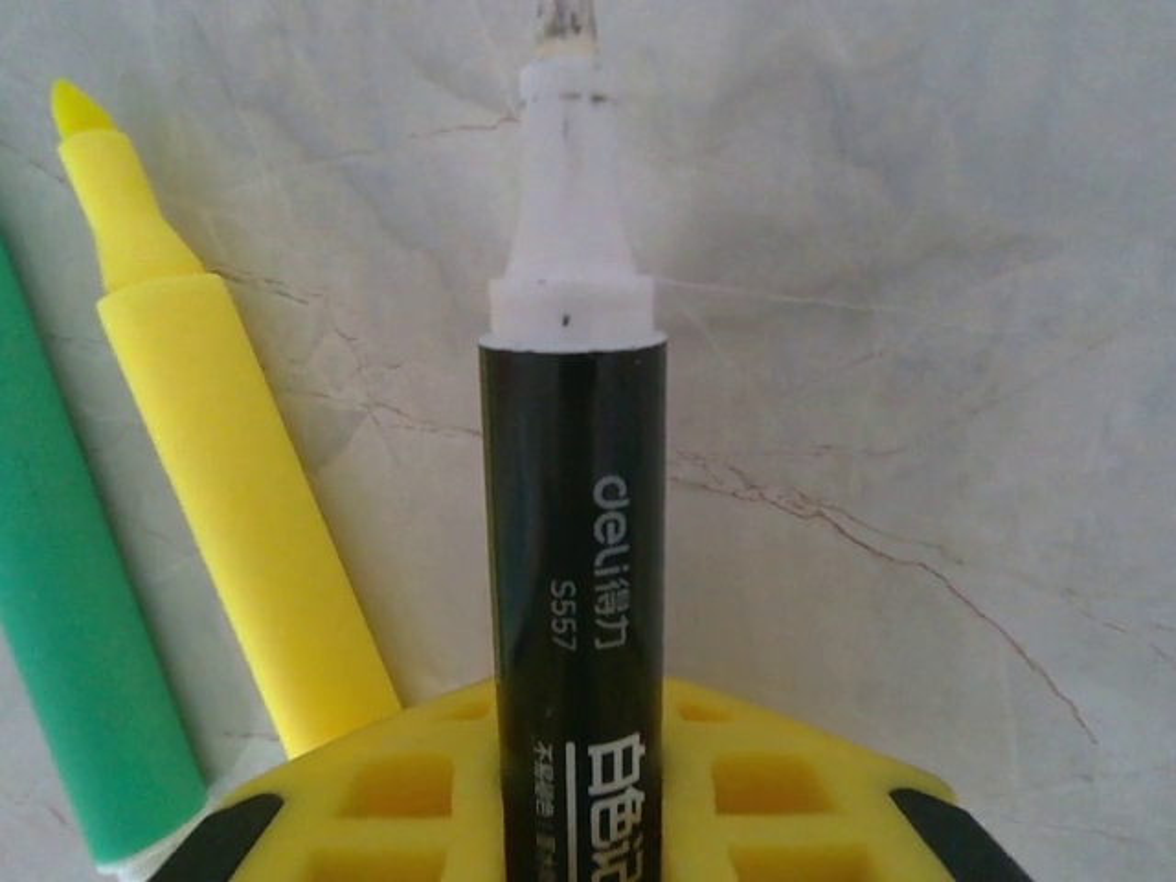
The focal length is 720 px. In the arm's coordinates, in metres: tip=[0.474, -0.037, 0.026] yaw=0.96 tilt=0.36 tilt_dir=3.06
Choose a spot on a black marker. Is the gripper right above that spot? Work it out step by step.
Black marker: at (574, 350)
Where the gripper would land: (588, 702)
Offset right in the picture ≈ 0.006 m
Offset up in the picture ≈ 0.047 m
Picture right, in the arm's axes = (cos(yaw), sin(yaw)) = (cos(0.96), sin(0.96)) = (0.574, 0.819)
Picture up, in the arm's axes = (-sin(yaw), cos(yaw)) = (-0.819, 0.574)
Move = offset right · picture right + offset up · picture up = 0.006 · (0.574, 0.819) + 0.047 · (-0.819, 0.574) = (-0.035, 0.032) m
Goal = tip + move = (0.474, -0.037) + (-0.035, 0.032) = (0.439, -0.005) m
Length of the move = √((-0.035)² + 0.032²) = 0.047 m
Lined up (within 0.02 m)? 0.047 ≥ 0.02, so no
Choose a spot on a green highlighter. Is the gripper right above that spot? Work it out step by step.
Green highlighter: at (70, 616)
Where the gripper would land: (588, 702)
Offset right in the picture ≈ -0.071 m
Offset up in the picture ≈ 0.010 m
Picture right, in the arm's axes = (cos(yaw), sin(yaw)) = (cos(0.96), sin(0.96)) = (0.574, 0.819)
Picture up, in the arm's axes = (-sin(yaw), cos(yaw)) = (-0.819, 0.574)
Move = offset right · picture right + offset up · picture up = -0.071 · (0.574, 0.819) + 0.010 · (-0.819, 0.574) = (-0.049, -0.052) m
Goal = tip + move = (0.474, -0.037) + (-0.049, -0.052) = (0.425, -0.089) m
Length of the move = √((-0.049)² + (-0.052)²) = 0.071 m
Lined up (within 0.02 m)? 0.071 ≥ 0.02, so no
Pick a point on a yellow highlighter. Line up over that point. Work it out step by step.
Yellow highlighter: at (169, 316)
Where the gripper would land: (588, 702)
Offset right in the picture ≈ -0.046 m
Offset up in the picture ≈ 0.051 m
Picture right, in the arm's axes = (cos(yaw), sin(yaw)) = (cos(0.96), sin(0.96)) = (0.574, 0.819)
Picture up, in the arm's axes = (-sin(yaw), cos(yaw)) = (-0.819, 0.574)
Move = offset right · picture right + offset up · picture up = -0.046 · (0.574, 0.819) + 0.051 · (-0.819, 0.574) = (-0.068, -0.008) m
Goal = tip + move = (0.474, -0.037) + (-0.068, -0.008) = (0.406, -0.045) m
Length of the move = √((-0.068)² + (-0.008)²) = 0.068 m
Lined up already (within 0.02 m)? 0.068 ≥ 0.02, so no
